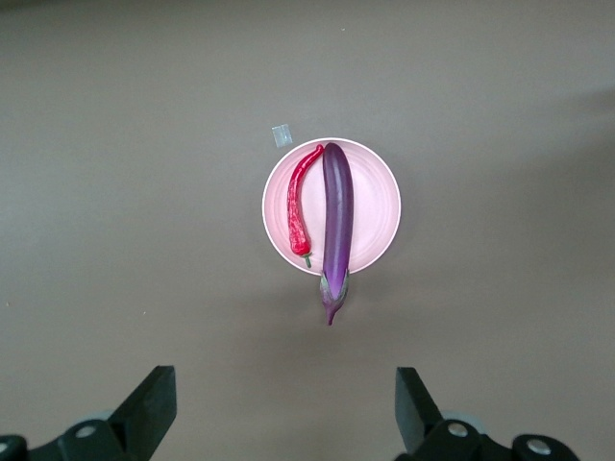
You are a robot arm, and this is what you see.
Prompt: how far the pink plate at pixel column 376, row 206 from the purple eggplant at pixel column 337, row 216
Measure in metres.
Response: ~0.070 m

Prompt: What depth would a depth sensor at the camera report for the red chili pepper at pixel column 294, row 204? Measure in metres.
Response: ~0.531 m

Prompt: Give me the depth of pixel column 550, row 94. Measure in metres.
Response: ~0.527 m

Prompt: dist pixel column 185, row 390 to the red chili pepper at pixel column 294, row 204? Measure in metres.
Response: ~0.346 m

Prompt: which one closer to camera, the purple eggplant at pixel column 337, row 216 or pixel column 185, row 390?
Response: the purple eggplant at pixel column 337, row 216

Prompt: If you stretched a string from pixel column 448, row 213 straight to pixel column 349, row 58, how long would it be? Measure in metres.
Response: ~0.269 m

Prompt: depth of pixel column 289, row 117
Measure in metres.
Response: ~0.548 m

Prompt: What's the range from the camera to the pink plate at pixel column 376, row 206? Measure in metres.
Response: ~0.546 m

